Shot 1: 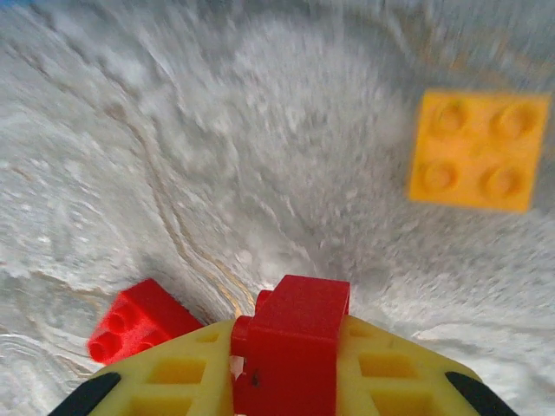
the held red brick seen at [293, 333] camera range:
7.0 cm
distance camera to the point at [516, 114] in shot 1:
9.0 cm
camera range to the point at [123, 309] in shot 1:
12.9 cm
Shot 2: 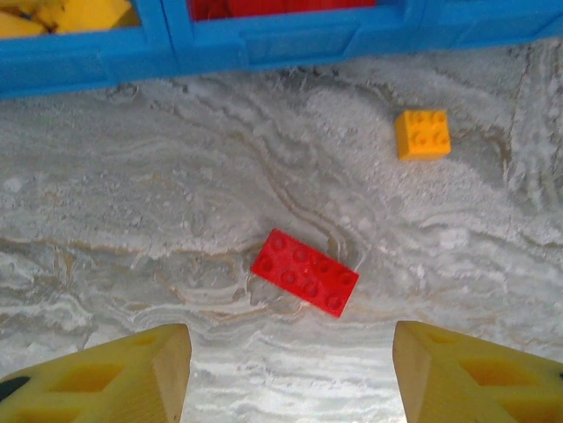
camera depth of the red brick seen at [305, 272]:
21.8 cm
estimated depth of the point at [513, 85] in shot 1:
10.6 cm
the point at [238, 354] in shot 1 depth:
7.5 cm
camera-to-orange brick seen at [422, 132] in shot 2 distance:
24.3 cm
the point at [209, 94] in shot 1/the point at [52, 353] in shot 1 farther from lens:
The point at [52, 353] in shot 1
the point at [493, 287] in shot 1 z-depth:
11.3 cm
